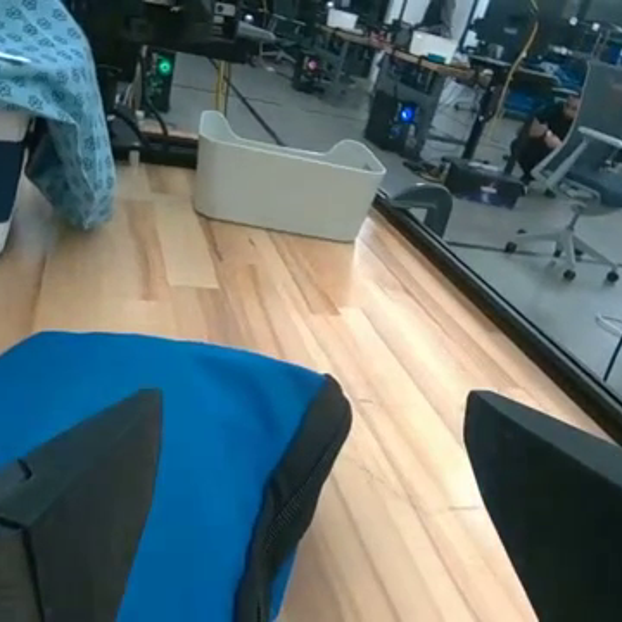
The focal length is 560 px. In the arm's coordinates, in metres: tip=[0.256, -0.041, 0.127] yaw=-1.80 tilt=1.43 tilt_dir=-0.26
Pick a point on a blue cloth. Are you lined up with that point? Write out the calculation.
Blue cloth: pixel (235, 394)
Where the gripper would land if it went straight down: below the picture
Offset right in the picture ≈ -0.009 m
Offset up in the picture ≈ 0.100 m
Picture right, in the arm's axes = (cos(yaw), sin(yaw)) = (cos(-1.80), sin(-1.80)) = (-0.227, -0.974)
Picture up, in the arm's axes = (-sin(yaw), cos(yaw)) = (0.974, -0.227)
Move = offset right × picture right + offset up × picture up = -0.009 × (-0.227, -0.974) + 0.100 × (0.974, -0.227) = (0.099, -0.014) m
Goal = tip + move = (0.256, -0.041) + (0.099, -0.014) = (0.355, -0.055) m
Distance to move = √(0.099² + (-0.014)²) = 0.100 m
Lined up (within 0.02 m)? 0.100 ≥ 0.02, so no
